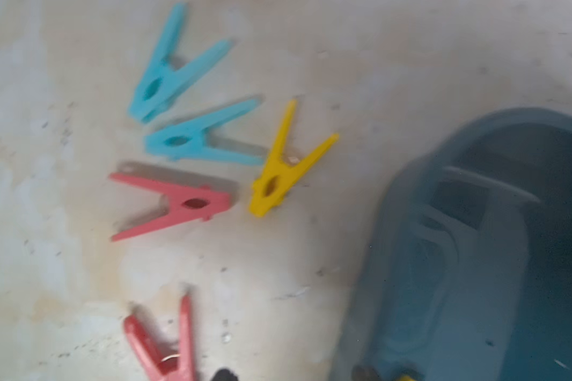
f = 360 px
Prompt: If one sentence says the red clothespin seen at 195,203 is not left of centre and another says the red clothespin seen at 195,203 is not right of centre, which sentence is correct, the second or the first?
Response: the second

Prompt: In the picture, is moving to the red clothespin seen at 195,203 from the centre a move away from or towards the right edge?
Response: away from

